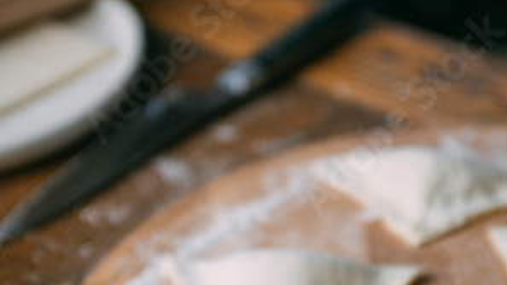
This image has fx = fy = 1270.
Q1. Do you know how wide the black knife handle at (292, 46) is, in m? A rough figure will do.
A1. 0.02 meters or so.

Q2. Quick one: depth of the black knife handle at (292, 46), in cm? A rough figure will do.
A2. Roughly 86 centimeters from the viewpoint.

